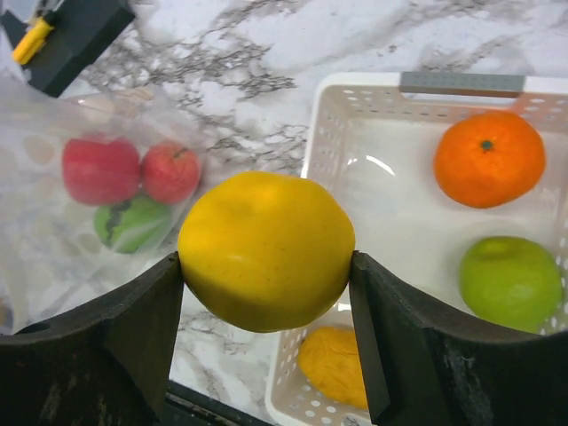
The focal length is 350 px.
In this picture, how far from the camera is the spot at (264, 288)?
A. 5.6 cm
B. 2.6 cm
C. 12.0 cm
C
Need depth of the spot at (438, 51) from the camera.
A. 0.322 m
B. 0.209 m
A
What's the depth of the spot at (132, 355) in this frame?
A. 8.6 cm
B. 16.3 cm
A
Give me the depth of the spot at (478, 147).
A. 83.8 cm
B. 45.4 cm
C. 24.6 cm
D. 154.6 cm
C
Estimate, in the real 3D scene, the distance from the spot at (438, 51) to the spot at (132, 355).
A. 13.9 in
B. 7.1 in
A
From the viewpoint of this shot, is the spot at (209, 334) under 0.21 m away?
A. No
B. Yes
A
